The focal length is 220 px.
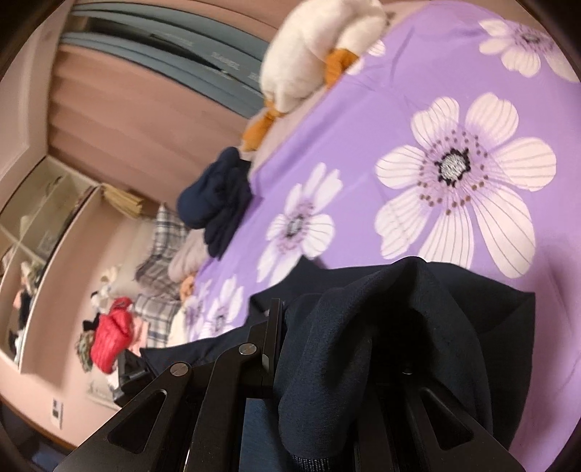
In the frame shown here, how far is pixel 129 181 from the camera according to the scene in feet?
4.608

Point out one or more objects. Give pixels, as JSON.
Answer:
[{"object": "white plush duck", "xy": [320, 47]}]

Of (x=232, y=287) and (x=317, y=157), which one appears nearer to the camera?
(x=317, y=157)

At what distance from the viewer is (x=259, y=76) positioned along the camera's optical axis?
92.9cm

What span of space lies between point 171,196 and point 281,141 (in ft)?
4.581

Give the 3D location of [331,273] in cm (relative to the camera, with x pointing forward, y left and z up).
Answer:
(25.2, -4.8, -2.6)

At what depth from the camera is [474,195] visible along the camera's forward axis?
143 millimetres

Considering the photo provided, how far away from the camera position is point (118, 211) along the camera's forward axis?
1530 millimetres

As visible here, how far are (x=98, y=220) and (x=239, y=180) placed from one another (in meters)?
1.638

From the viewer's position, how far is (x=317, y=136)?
1.525 ft

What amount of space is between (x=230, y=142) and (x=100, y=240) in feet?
4.344

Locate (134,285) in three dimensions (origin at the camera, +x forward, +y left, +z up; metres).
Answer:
(1.214, 1.019, -0.237)

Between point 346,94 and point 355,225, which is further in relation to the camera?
point 346,94

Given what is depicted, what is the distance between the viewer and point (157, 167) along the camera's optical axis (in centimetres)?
135.5

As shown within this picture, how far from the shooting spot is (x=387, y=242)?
21.8 cm

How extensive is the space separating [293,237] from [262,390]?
0.332 metres

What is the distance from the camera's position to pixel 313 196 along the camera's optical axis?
15.37 inches

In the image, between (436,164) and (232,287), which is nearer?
(436,164)
